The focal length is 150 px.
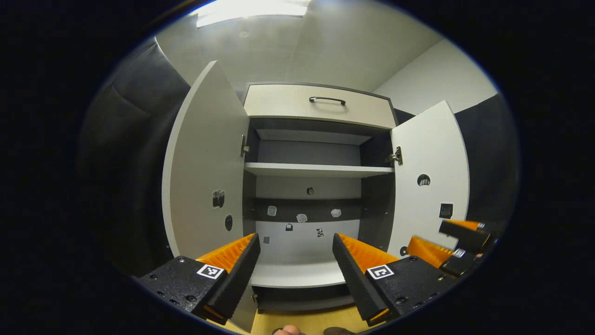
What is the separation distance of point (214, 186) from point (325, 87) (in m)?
0.452

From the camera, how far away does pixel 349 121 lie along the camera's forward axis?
1.292 ft

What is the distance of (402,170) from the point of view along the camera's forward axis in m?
0.347

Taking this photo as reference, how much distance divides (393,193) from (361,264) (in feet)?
1.350

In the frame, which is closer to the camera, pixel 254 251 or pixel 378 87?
pixel 254 251

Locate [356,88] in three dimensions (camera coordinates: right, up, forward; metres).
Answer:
(0.881, 1.375, 1.774)

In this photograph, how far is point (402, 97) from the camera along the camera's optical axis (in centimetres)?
136.0

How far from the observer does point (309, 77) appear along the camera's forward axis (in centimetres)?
165.6

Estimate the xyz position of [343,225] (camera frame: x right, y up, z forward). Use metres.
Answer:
(0.211, -0.293, 0.618)

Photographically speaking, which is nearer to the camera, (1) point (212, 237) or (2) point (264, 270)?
(1) point (212, 237)

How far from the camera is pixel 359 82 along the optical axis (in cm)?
163.9

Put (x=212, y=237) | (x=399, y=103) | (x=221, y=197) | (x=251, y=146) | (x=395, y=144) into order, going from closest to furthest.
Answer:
1. (x=212, y=237)
2. (x=221, y=197)
3. (x=395, y=144)
4. (x=251, y=146)
5. (x=399, y=103)

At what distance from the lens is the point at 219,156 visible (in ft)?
0.732

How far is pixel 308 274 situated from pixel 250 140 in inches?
23.35

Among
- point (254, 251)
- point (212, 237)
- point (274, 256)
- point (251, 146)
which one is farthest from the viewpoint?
point (274, 256)

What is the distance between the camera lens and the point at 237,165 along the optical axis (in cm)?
31.9

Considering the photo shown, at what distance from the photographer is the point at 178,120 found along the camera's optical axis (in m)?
0.113

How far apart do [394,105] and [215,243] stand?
2281 mm

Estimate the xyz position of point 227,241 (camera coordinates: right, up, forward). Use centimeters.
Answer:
(-13.5, -15.5, 23.2)

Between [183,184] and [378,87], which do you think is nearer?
[183,184]

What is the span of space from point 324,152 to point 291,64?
1628mm

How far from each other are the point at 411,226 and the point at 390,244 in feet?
0.409

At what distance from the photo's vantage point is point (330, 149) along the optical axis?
0.647m
